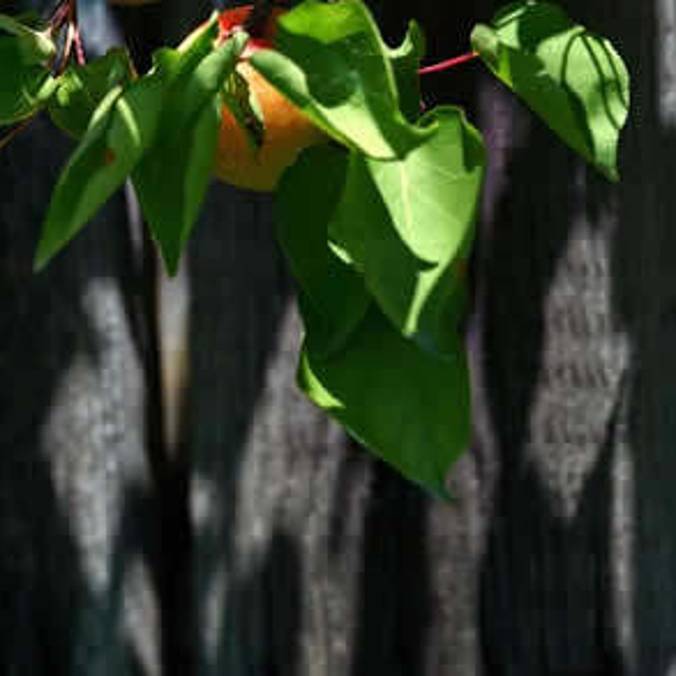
- Longest visible extent of the apricot near (271,130) in cm?
= 4.9
- Give me the depth of the apricot near (271,130). I need it in cm.
= 73.2
